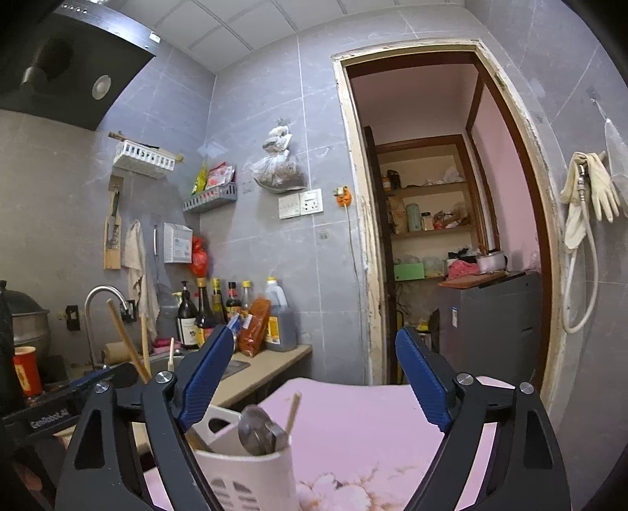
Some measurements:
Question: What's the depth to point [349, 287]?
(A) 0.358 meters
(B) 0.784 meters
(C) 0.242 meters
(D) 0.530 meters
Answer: B

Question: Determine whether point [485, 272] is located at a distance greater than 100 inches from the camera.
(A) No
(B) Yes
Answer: A

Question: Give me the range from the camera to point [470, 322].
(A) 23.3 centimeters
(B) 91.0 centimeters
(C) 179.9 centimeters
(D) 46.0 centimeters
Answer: B

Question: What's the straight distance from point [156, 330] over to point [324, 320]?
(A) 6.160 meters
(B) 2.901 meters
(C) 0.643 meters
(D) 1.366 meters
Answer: C

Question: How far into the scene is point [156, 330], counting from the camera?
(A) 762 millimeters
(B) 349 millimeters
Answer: A

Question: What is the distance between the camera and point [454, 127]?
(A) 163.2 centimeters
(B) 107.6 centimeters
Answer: A

